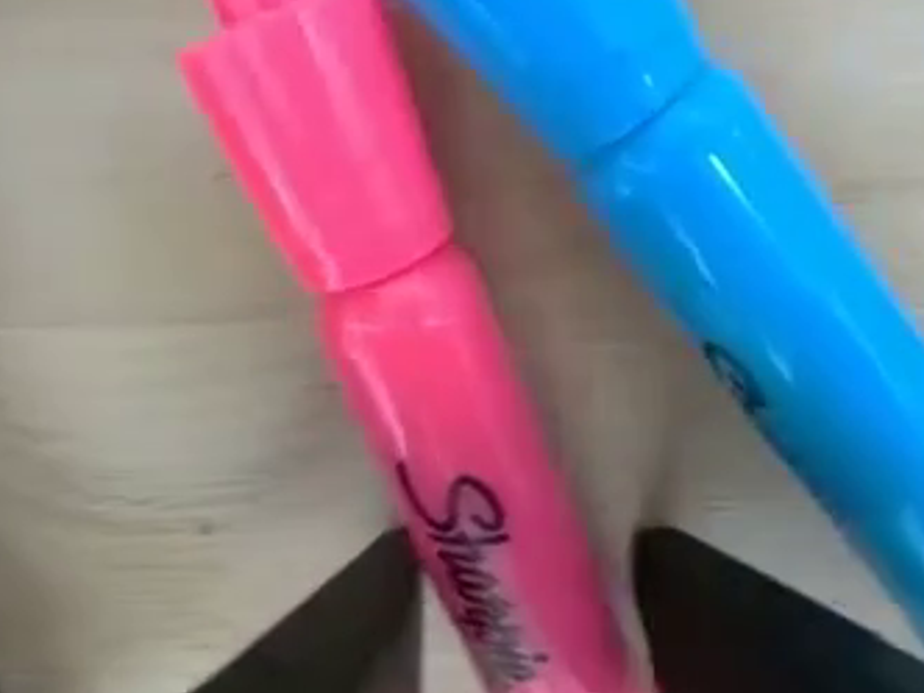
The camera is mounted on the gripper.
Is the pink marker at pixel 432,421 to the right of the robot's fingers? nope
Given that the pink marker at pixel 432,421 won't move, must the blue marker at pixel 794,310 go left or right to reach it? left
